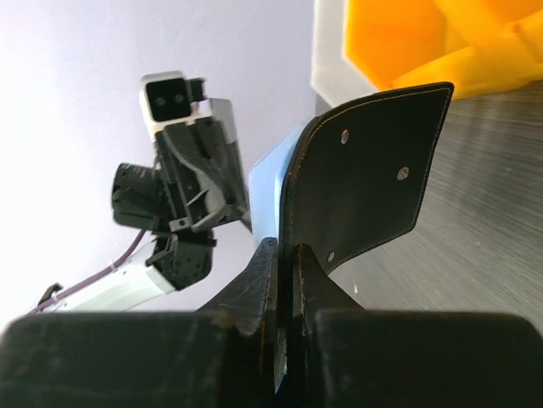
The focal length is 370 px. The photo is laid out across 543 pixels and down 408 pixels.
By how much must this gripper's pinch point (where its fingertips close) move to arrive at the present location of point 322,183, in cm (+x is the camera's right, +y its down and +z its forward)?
(1.5, -2.6, 0.7)

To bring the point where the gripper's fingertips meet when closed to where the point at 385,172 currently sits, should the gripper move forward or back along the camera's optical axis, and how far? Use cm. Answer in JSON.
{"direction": "forward", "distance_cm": 2.8}

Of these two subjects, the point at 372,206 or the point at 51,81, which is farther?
the point at 51,81

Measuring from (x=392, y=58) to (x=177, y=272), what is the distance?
1.092 feet

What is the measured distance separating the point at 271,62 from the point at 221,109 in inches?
14.53

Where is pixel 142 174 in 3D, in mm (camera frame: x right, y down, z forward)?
(-140, -32, 411)

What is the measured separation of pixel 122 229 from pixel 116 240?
0.03 meters

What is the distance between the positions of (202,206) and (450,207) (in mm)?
206

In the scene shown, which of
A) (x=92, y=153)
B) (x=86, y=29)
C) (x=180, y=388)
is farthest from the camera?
(x=92, y=153)

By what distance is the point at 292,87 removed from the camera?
73.6 cm

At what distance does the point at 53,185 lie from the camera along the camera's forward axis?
0.76 metres

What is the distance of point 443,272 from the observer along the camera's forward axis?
0.27 meters

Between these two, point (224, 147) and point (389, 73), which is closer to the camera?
point (389, 73)

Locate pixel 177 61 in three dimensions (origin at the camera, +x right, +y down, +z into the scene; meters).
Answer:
(-0.175, -0.268, 0.703)

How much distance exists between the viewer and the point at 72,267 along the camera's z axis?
0.82 meters

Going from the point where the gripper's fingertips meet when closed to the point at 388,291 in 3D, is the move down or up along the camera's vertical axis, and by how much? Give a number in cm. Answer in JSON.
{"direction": "down", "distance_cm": 7.1}

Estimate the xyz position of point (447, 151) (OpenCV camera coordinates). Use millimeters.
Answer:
(135, -40, 272)

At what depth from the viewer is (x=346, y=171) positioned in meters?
0.16

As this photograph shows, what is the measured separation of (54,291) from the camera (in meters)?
0.53

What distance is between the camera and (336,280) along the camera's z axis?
0.53m

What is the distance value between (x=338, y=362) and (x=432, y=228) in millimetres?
286

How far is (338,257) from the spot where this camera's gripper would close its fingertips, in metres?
0.05

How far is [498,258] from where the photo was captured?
0.21m

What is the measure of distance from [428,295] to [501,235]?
0.312 feet

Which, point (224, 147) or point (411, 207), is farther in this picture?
point (224, 147)

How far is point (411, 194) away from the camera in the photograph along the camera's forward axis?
0.643 ft

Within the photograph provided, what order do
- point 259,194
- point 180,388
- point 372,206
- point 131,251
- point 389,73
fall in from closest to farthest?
1. point 180,388
2. point 259,194
3. point 372,206
4. point 389,73
5. point 131,251
